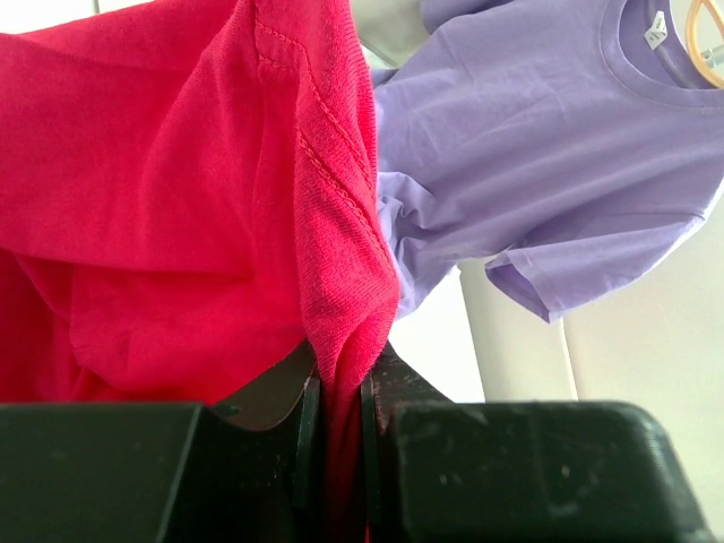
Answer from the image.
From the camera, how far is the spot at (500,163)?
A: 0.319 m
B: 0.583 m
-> B
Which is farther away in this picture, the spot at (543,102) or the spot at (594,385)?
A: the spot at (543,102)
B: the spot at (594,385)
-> B
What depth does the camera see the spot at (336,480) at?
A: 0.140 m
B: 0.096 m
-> B
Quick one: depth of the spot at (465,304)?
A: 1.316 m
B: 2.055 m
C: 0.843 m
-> C
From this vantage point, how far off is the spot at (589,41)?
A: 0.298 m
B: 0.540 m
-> B
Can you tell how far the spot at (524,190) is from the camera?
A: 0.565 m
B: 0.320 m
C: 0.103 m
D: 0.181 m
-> A
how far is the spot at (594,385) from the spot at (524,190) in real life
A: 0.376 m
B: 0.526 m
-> A
